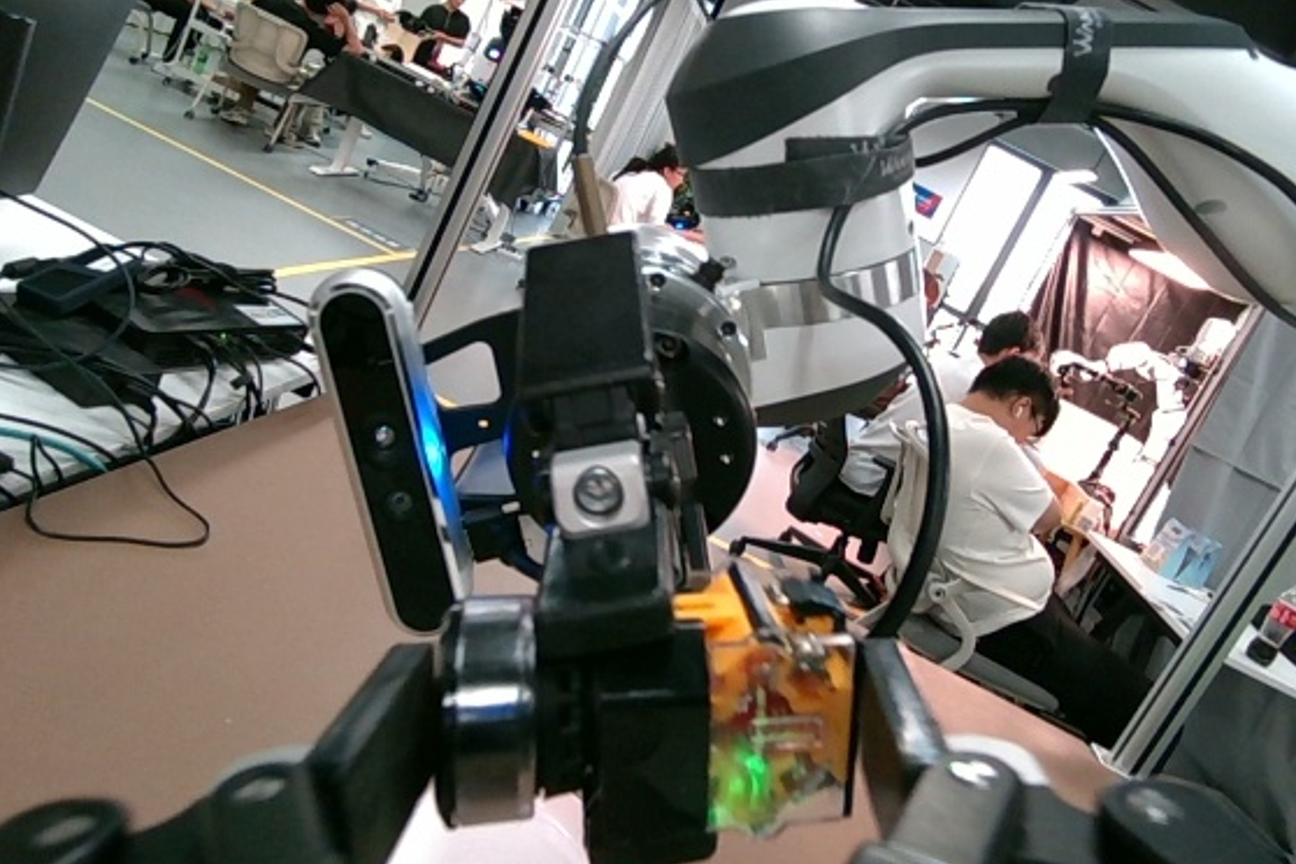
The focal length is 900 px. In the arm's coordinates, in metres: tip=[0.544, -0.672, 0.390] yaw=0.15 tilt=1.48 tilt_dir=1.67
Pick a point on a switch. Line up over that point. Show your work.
Switch: at (781, 711)
Where the gripper would land: (652, 675)
Offset right in the picture ≈ 0.017 m
Offset up in the picture ≈ -0.022 m
Picture right, in the arm's axes = (cos(yaw), sin(yaw)) = (cos(0.15), sin(0.15)) = (0.989, 0.149)
Picture up, in the arm's axes = (-sin(yaw), cos(yaw)) = (-0.149, 0.989)
Move = offset right × picture right + offset up × picture up = 0.017 × (0.989, 0.149) + (-0.022) × (-0.149, 0.989) = (0.020, -0.019) m
New position = tip + move = (0.544, -0.672) + (0.020, -0.019) = (0.564, -0.691) m
Distance to move = √(0.020² + (-0.019)²) = 0.028 m
Lined up before the move (within 0.02 m)? 0.028 ≥ 0.02, so no
